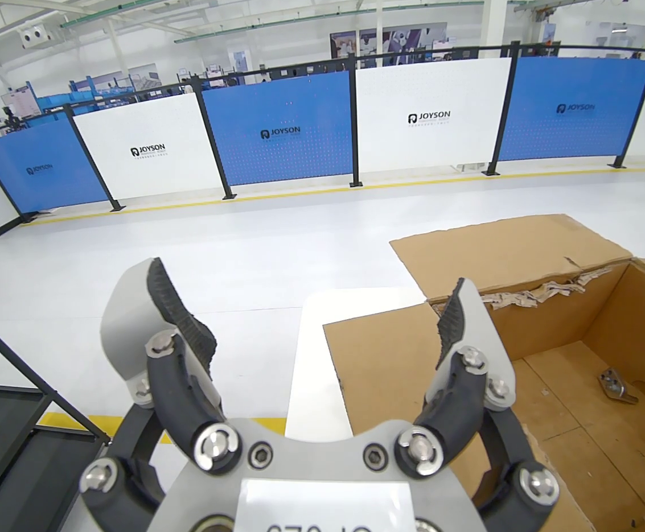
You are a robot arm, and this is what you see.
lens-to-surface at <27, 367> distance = 0.71 metres
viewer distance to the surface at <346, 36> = 7.74 metres
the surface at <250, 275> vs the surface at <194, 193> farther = the surface at <194, 193>
